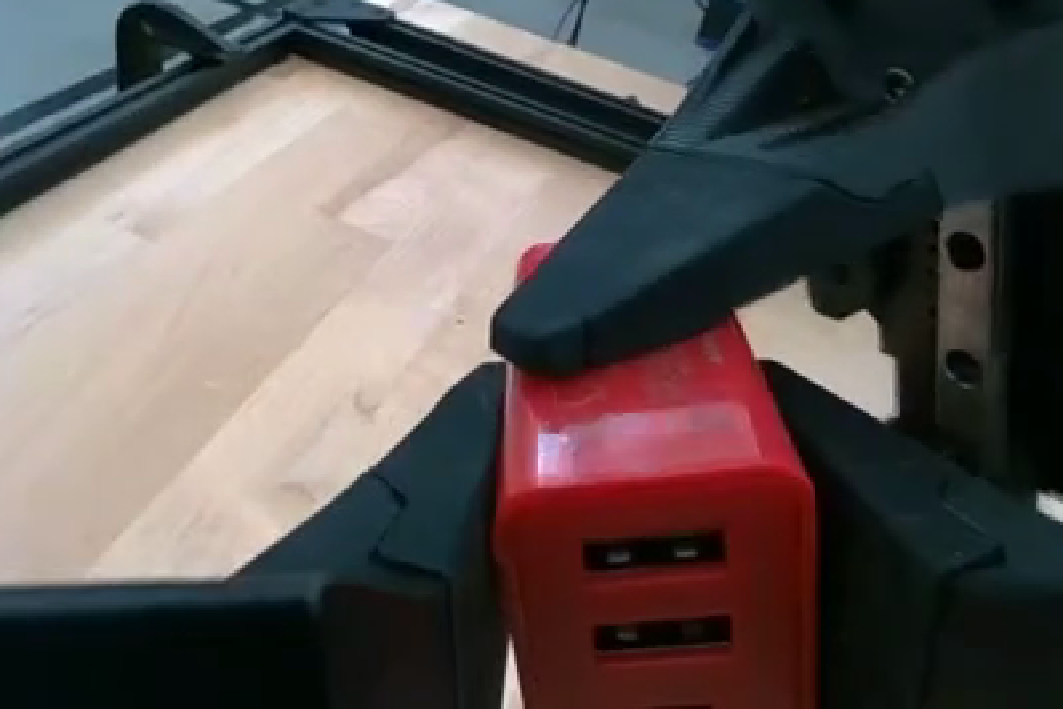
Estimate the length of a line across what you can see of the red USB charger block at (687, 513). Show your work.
Actual size ~ 2.6 cm
Opposite edges: (496, 513), (816, 513)
Apparent size = 816 - 496 = 320 px
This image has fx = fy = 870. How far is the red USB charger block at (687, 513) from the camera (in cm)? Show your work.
Depth = focal length * actual size / apparent size = 870 * 2.6 / 320 = 7.1 cm
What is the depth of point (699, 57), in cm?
300.0
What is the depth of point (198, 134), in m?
0.487
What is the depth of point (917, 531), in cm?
6.4
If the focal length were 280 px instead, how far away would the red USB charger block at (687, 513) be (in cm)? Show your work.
Depth = focal length * actual size / apparent size = 280 * 2.6 / 320 = 2.3 cm
